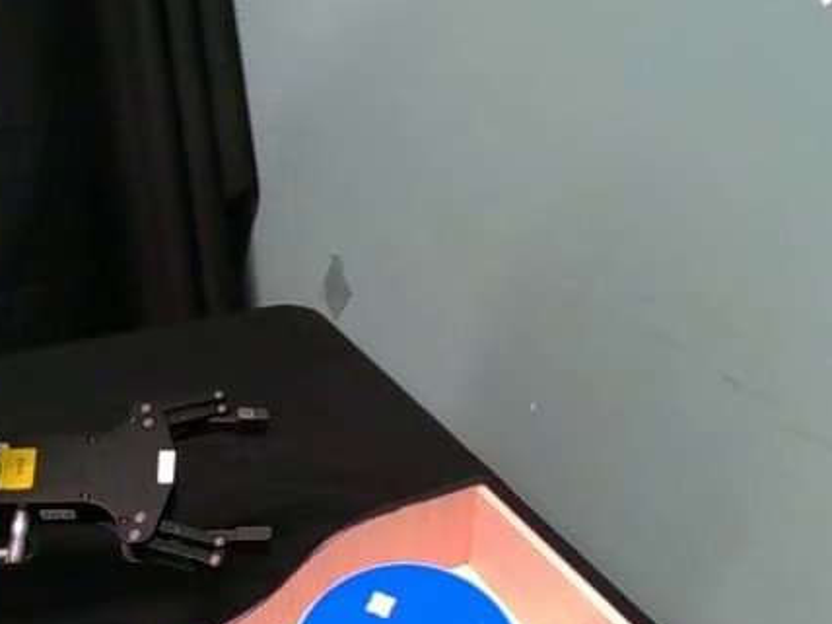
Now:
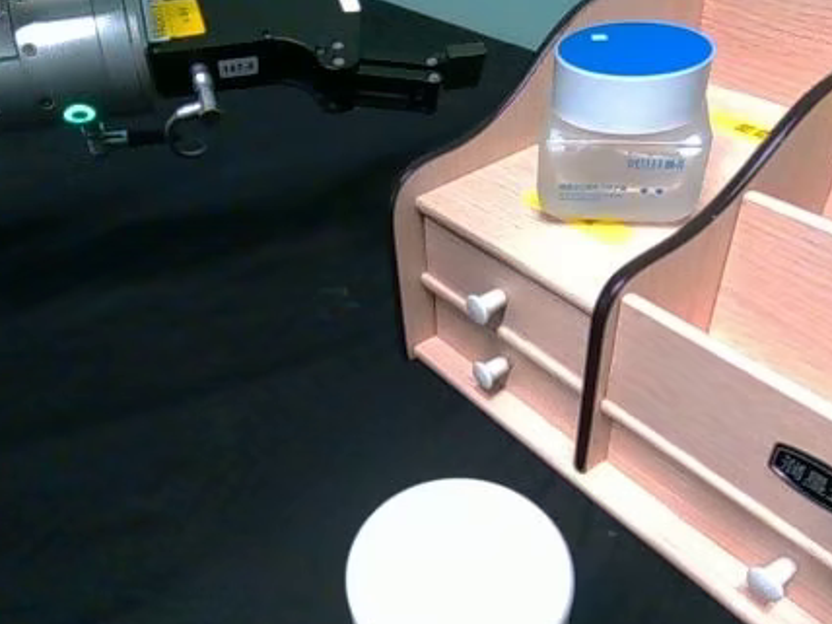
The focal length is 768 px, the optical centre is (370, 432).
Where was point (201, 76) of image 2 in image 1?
[18, 525]
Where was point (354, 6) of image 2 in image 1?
[169, 477]
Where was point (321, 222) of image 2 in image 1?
[165, 590]
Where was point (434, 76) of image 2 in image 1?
[216, 558]
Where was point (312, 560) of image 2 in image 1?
out of view
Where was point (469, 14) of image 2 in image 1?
[391, 363]
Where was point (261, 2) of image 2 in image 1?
[91, 461]
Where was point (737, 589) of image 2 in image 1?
out of view
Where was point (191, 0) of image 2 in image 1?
[32, 452]
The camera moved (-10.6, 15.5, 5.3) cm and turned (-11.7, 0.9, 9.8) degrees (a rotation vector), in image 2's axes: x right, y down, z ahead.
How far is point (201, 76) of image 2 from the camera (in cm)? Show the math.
Match in image 1: (18, 525)
Lens distortion: small
Corrected for the turn = (18, 525) rotated by (11.7, -0.9, -9.8) degrees = (15, 428)
Shift in y = 428 - 76 = 352 px
Pixels from centre = 428 - 432 = -4 px
Depth = (focal length * move down - pixels from centre * move ahead) / shift = (768 * 15.5 - (-4) * 5.3) / 352 = (11904 - (-21.2)) / 352 = 11925.2 / 352 = 33.9 cm
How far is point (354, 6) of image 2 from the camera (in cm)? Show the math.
Match in image 1: (169, 477)
Lens distortion: small
Corrected for the turn = (169, 477) rotated by (11.7, -0.9, -9.8) degrees = (152, 355)
Shift in y = 355 - 6 = 349 px
Pixels from centre = 355 - 432 = -77 px
Depth = (focal length * move down - pixels from centre * move ahead) / shift = (768 * 15.5 - (-77) * 5.3) / 349 = (11904 - (-408.1)) / 349 = 12312.1 / 349 = 35.3 cm
